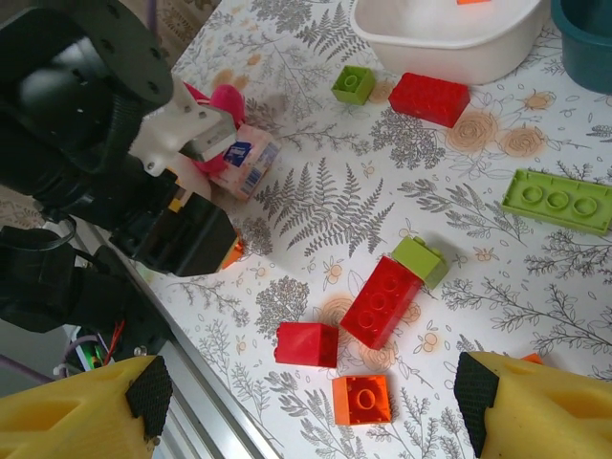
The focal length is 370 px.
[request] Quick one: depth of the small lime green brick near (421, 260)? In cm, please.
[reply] 26.4 centimeters
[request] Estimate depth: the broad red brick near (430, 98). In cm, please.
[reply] 32.5 centimeters
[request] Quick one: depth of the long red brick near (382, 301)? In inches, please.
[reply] 10.9 inches
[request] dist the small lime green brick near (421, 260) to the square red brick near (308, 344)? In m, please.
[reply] 0.105 meters
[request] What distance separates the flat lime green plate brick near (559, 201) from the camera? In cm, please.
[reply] 25.5 centimeters
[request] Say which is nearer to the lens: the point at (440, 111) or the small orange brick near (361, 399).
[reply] the small orange brick near (361, 399)
